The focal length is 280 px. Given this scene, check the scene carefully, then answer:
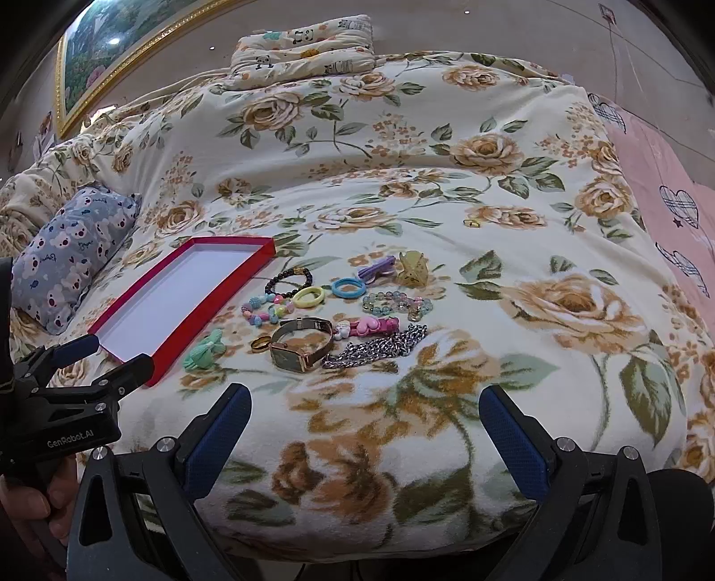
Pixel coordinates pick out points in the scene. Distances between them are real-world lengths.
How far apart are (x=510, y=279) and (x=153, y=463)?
0.349 meters

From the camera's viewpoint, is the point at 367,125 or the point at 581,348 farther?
the point at 367,125

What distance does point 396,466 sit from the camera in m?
0.156

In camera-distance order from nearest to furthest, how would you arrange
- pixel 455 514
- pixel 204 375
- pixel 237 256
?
pixel 455 514 < pixel 204 375 < pixel 237 256

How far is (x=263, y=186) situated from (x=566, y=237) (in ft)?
2.351

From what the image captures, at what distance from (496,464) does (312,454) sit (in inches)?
4.88

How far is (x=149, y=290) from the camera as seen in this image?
1.256 feet

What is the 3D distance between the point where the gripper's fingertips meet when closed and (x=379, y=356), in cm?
9.7

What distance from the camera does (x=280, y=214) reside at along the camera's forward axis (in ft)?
1.840

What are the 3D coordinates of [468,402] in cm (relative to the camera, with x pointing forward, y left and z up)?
(18.0, -7.6, -7.0)

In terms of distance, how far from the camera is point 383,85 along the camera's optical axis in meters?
0.554

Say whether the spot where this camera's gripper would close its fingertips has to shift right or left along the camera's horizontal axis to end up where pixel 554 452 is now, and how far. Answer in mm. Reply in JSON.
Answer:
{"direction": "right", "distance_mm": 58}

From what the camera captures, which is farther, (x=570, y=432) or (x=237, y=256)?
(x=237, y=256)

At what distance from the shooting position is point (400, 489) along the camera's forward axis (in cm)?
14.6

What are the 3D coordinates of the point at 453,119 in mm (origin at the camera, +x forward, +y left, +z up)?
(573, -239, 489)

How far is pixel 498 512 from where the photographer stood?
12.2 centimetres

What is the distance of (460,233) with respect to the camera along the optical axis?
1.298ft

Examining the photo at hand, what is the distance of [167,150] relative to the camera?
0.588m

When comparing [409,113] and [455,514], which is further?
[409,113]

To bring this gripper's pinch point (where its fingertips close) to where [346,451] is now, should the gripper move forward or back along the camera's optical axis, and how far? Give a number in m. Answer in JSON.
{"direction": "forward", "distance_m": 0.036}

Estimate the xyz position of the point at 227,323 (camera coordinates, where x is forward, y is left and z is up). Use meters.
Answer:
(0.294, 0.158, -0.020)

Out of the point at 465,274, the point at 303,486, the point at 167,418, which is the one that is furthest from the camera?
the point at 465,274

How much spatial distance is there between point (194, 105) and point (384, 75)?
0.559 meters

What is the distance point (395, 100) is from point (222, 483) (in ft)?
2.652

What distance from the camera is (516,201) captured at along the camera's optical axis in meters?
0.500

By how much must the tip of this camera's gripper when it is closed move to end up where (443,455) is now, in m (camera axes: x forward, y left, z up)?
(0.027, -0.052, -0.061)

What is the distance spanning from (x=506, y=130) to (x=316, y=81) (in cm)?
52.6
